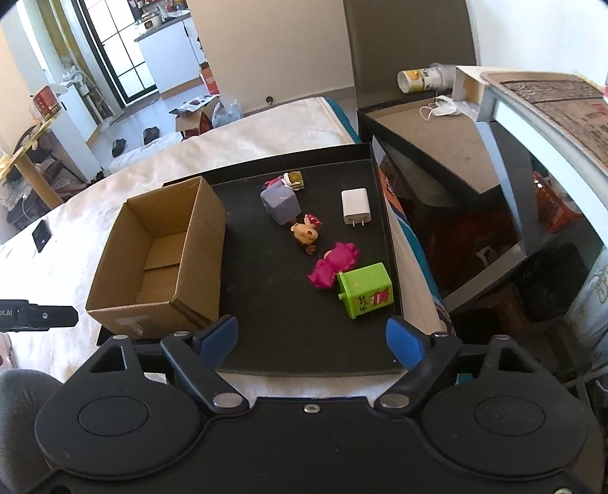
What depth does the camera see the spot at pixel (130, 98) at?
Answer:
100.9 inches
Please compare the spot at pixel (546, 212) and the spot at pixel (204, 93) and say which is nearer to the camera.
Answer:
the spot at pixel (546, 212)
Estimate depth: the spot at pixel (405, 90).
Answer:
24.7 inches
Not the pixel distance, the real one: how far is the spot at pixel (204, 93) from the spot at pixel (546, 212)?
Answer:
100.3 inches
